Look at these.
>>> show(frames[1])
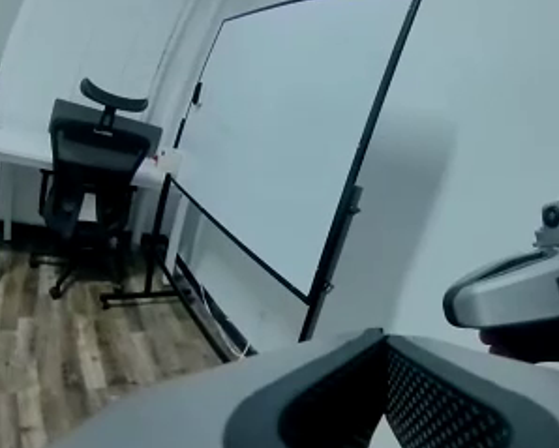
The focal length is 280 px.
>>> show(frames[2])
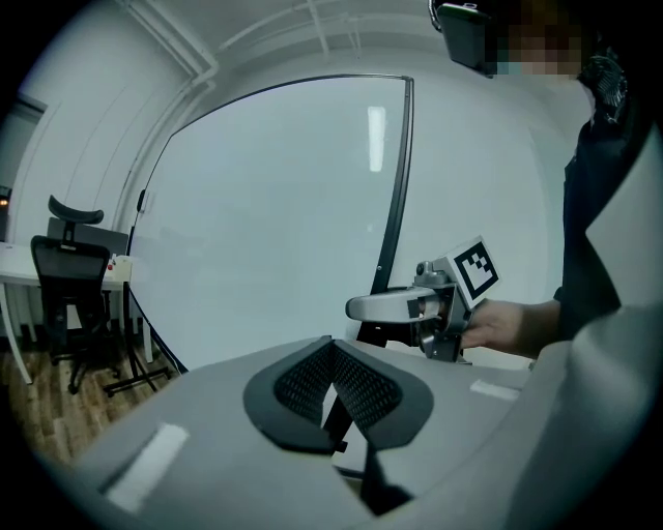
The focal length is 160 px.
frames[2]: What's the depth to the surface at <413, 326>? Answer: 17.5 cm.
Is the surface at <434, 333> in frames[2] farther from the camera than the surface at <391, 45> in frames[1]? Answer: No.
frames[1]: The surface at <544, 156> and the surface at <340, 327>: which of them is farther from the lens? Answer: The surface at <340, 327>.
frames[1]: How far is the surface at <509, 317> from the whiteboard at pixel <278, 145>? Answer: 72.4 cm.
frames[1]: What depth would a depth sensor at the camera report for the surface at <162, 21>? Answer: 186.6 cm.
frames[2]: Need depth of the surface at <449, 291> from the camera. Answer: 13.9 cm.
